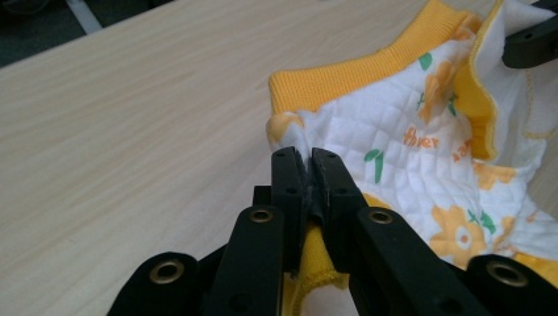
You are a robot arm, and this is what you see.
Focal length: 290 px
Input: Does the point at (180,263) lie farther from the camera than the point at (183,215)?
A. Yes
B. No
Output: B
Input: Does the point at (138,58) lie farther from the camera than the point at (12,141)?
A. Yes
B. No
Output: A
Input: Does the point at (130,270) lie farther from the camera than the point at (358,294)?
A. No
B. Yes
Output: B
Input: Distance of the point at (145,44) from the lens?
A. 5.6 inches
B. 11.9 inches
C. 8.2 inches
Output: B
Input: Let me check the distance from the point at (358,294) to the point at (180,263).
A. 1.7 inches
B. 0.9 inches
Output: A
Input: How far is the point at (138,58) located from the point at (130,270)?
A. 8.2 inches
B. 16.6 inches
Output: A
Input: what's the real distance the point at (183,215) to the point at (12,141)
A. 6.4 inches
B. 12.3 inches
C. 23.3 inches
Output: A
